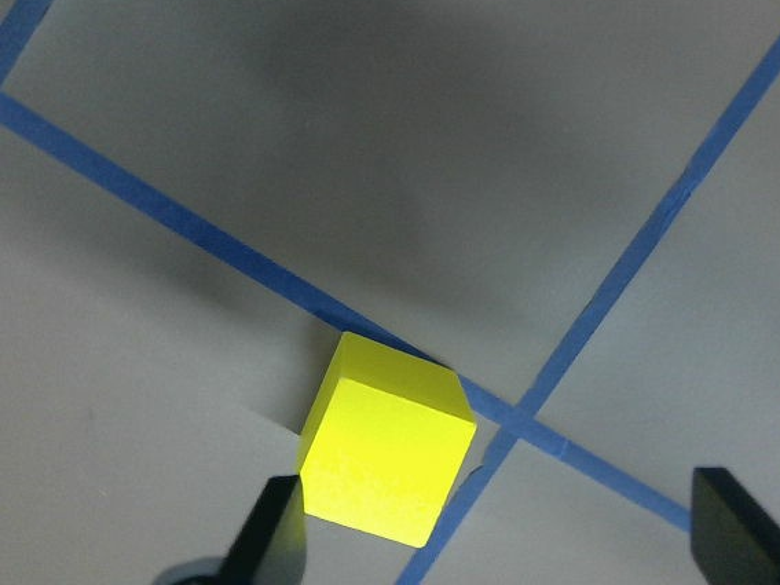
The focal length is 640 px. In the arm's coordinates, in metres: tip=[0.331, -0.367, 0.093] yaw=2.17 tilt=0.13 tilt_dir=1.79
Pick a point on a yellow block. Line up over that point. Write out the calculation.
Yellow block: at (390, 427)
Going straight down, the gripper lands at: (460, 396)
Gap right in the image ≈ -0.024 m
Gap up in the image ≈ -0.004 m
Image right, in the arm's axes = (cos(yaw), sin(yaw)) = (cos(2.17), sin(2.17)) = (-0.564, 0.826)
Image up, in the arm's axes = (-sin(yaw), cos(yaw)) = (-0.826, -0.564)
Move = gap right × image right + gap up × image up = -0.024 × (-0.564, 0.826) + (-0.004) × (-0.826, -0.564) = (0.017, -0.018) m
Target = tip + move = (0.331, -0.367) + (0.017, -0.018) = (0.348, -0.385) m
Distance to move = √(0.017² + (-0.018)²) = 0.025 m
Lined up to begin with (within 0.02 m)? 0.025 ≥ 0.02, so no
